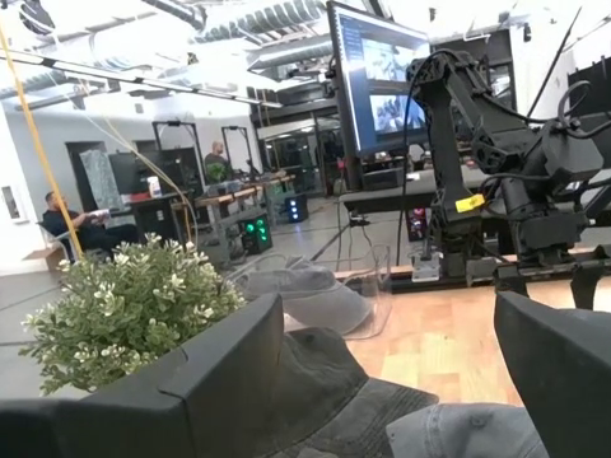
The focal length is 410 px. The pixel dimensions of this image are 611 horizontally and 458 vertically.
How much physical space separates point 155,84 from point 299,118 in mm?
1763

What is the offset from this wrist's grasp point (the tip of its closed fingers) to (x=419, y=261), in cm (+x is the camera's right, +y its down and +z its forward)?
(21.5, 4.7, 72.6)

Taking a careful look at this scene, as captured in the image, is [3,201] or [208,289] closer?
[208,289]

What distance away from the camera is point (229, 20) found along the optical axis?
442.5cm

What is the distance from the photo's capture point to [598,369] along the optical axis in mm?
63

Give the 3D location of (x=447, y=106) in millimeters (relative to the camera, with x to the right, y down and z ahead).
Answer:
(248, -214, 697)

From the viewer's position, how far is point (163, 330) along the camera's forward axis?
38.3 cm

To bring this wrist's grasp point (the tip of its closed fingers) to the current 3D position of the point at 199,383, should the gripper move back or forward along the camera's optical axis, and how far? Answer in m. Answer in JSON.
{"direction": "back", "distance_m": 0.044}

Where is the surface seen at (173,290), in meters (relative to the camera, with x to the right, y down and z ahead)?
(-0.123, 0.058, 0.402)

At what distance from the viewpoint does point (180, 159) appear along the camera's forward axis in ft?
16.43

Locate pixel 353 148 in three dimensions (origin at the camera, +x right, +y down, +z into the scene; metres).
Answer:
(0.139, -0.232, 1.178)

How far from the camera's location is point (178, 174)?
498.3 centimetres

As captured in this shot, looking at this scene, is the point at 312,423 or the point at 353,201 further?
the point at 353,201

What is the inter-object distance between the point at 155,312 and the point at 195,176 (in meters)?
4.81

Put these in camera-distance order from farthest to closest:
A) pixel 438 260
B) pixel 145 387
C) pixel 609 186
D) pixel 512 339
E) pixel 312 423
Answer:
pixel 438 260 → pixel 609 186 → pixel 312 423 → pixel 512 339 → pixel 145 387

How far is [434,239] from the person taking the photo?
0.75 meters

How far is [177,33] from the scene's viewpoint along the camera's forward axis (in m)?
4.76

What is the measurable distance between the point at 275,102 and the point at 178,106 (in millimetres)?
1175

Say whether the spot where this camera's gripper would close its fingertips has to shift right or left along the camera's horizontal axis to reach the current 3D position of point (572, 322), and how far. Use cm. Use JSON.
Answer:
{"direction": "right", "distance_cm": 3.3}

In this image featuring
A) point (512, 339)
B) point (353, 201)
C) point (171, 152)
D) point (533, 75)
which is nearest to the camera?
point (512, 339)

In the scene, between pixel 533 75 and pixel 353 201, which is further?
pixel 533 75

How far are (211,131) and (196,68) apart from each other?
32.24 inches

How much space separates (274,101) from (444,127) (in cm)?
475.3

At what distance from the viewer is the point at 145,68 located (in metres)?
5.10

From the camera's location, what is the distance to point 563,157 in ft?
1.36

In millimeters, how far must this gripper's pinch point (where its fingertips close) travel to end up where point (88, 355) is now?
345

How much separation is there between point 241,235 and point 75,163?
233.1 cm
